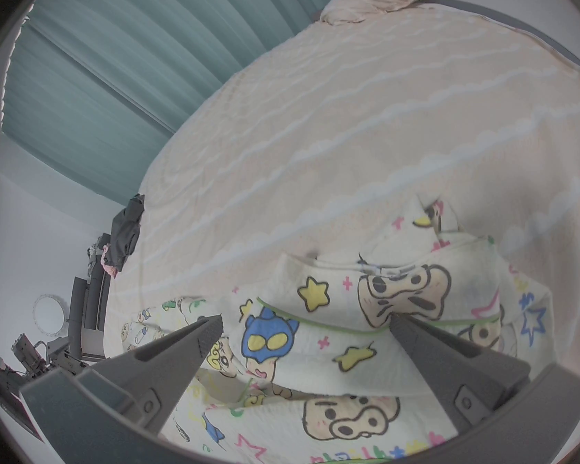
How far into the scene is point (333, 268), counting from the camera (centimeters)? That's 11.6 cm.
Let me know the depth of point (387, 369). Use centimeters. Estimated at 6.3 cm.
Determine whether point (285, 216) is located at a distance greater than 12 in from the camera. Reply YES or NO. NO
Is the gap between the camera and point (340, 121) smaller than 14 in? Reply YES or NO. YES
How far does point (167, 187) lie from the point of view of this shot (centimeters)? I'd say 48.9 cm.
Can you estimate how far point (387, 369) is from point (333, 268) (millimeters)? About 68 mm, straight-line.
